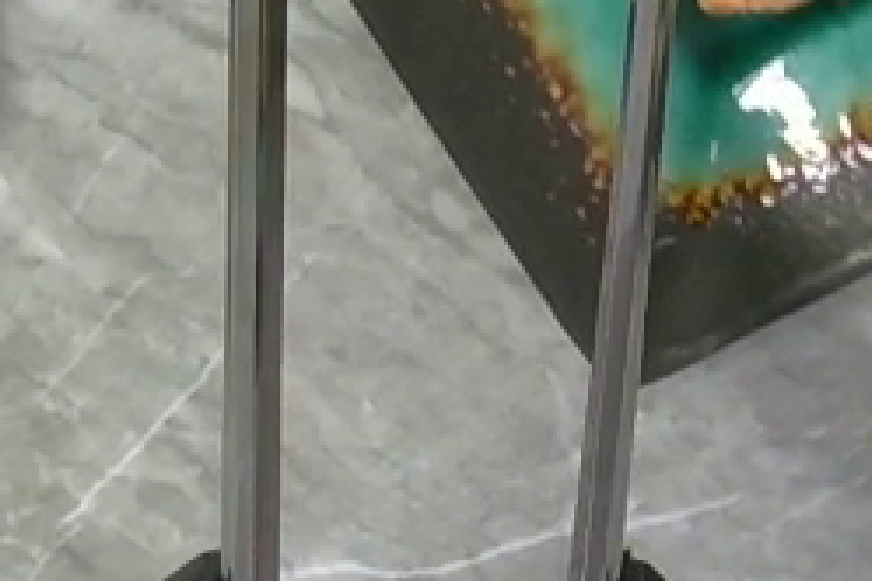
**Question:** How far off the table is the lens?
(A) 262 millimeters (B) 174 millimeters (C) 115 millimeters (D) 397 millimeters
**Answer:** A

